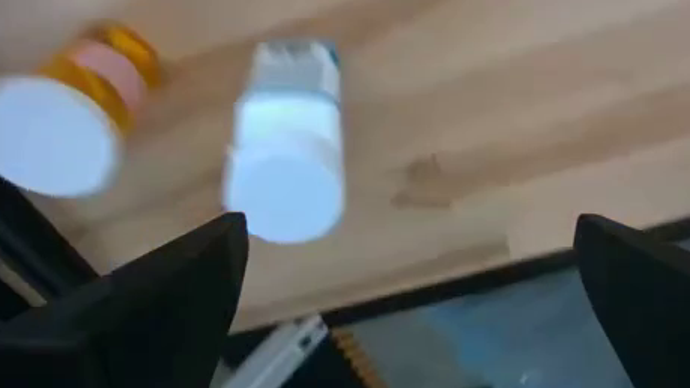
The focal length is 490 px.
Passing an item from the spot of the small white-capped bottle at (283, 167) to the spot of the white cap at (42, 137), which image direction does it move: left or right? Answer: left
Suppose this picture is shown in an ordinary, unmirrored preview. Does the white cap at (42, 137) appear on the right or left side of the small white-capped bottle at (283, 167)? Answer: left
